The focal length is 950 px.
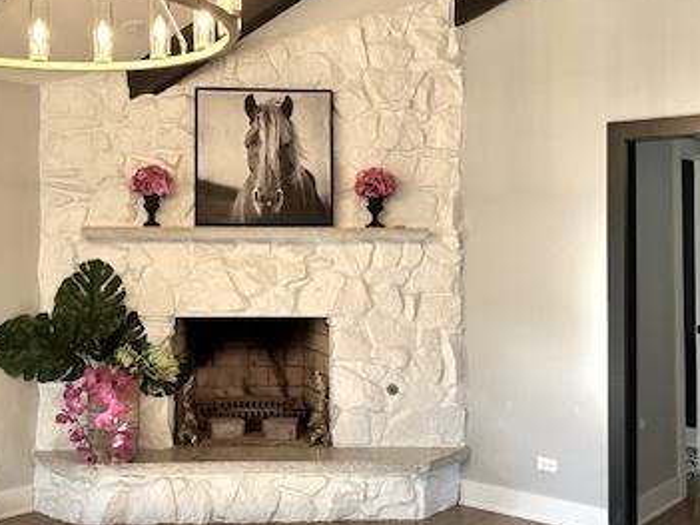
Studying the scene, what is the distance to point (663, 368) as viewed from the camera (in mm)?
5685

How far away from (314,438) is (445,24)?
2.53 meters

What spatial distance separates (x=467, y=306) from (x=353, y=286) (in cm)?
68

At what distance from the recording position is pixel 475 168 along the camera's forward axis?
562 cm

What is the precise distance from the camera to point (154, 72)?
5.26 meters

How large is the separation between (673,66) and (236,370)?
3059 millimetres

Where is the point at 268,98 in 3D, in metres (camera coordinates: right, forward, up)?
(-0.48, 5.49, 0.95)

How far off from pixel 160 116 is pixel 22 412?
187 cm

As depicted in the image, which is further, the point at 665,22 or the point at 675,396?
the point at 675,396

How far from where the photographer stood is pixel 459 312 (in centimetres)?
568

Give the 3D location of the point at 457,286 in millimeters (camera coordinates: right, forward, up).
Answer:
(625, 5673, -136)

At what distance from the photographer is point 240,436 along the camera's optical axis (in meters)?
5.71

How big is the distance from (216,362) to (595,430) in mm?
2259

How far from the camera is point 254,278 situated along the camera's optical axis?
550cm

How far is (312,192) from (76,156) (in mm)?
1380

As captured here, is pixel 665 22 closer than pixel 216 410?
Yes

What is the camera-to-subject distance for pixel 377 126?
5596mm

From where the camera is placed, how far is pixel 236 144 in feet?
18.0

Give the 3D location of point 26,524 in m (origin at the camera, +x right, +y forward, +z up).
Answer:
(-1.74, 5.12, -1.41)

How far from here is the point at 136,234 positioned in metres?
5.30
